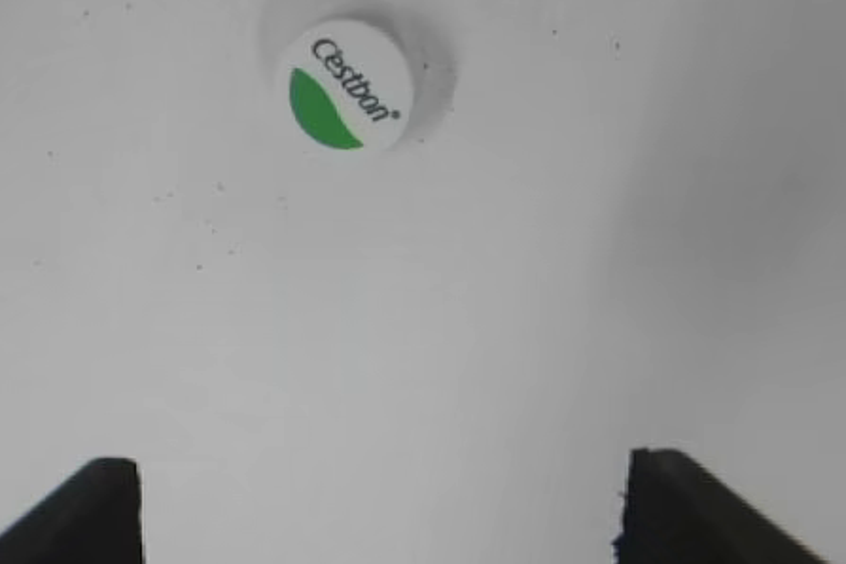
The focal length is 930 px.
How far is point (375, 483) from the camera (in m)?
0.235
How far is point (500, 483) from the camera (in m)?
0.235
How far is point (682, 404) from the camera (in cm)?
22.8
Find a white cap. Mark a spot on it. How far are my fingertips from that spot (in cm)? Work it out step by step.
Where the fingertips would meet: at (389, 523), depth ≈ 12.1 cm
White cap: at (345, 88), depth ≈ 19.6 cm
Forward = object depth - fingertip depth = 19.6 - 12.1 = 7.5 cm
Right of the fingertips ≈ -1.0 cm
Down from the fingertips ≈ -7.6 cm
Straight-line distance = sqrt(forward^2 + right^2 + down^2) = sqrt(7.5^2 + (-1.0)^2 + (-7.6)^2) = 10.7 cm
